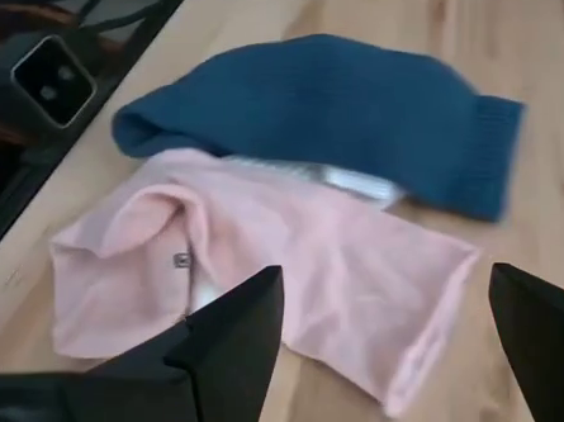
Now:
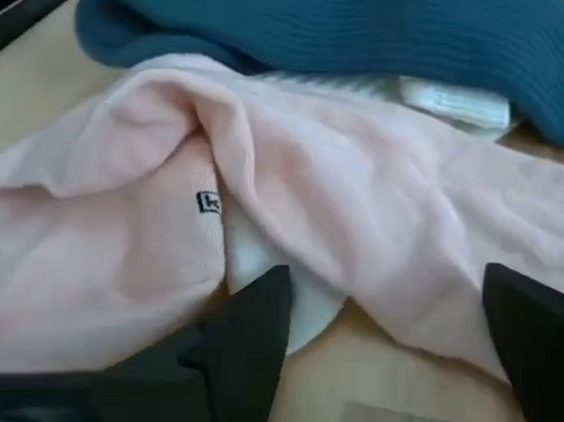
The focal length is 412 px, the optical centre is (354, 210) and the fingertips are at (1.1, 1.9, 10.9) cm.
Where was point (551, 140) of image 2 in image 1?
[430, 205]
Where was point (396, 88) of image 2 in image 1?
[318, 169]
